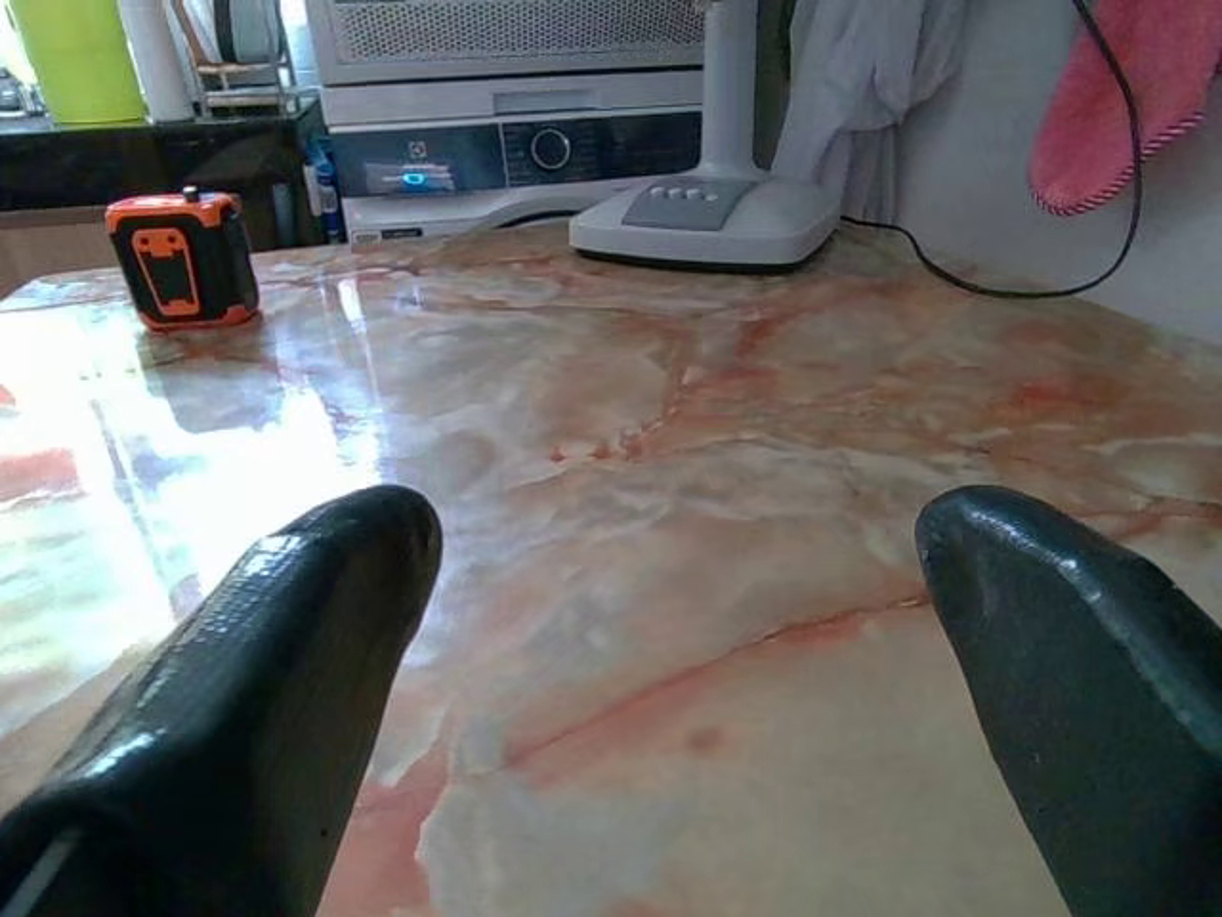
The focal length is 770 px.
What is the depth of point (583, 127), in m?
1.003
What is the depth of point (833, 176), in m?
0.888
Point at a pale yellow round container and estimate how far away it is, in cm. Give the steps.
Location: (73, 39)
Endpoints: (35, 70), (127, 45)
Span in pixels = sqrt((127 - 35)^2 + (70 - 45)^2) = 95 px
Real span: about 11.9 cm
Distance = focal length * real span / span in pixels = 770 * 11.9 / 95 = 96.5 cm
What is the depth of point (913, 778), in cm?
22.0
